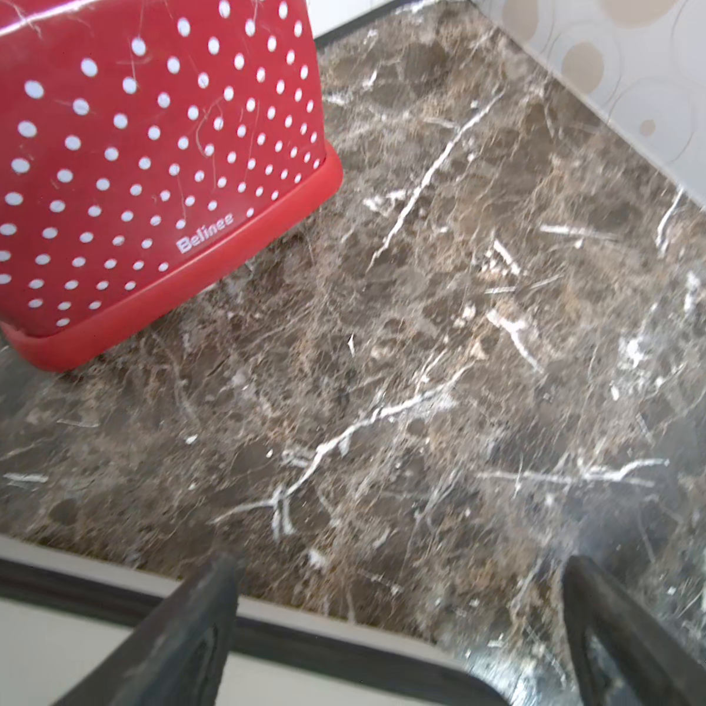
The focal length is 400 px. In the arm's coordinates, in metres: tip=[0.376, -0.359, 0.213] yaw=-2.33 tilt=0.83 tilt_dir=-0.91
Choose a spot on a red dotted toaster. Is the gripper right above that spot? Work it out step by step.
Red dotted toaster: at (81, 150)
Going straight down, the gripper lands at: (356, 530)
Error right in the picture ≈ -0.147 m
Error up in the picture ≈ 0.171 m
Picture right, in the arm's axes = (cos(yaw), sin(yaw)) = (cos(-2.33), sin(-2.33)) = (-0.688, -0.725)
Picture up, in the arm's axes = (-sin(yaw), cos(yaw)) = (0.725, -0.688)
Move = error right × picture right + error up × picture up = -0.147 × (-0.688, -0.725) + 0.171 × (0.725, -0.688) = (0.225, -0.011) m
Goal = tip + move = (0.376, -0.359) + (0.225, -0.011) = (0.601, -0.370) m
Distance to move = √(0.225² + (-0.011)²) = 0.225 m
Lined up (within 0.02 m)? 0.225 ≥ 0.02, so no
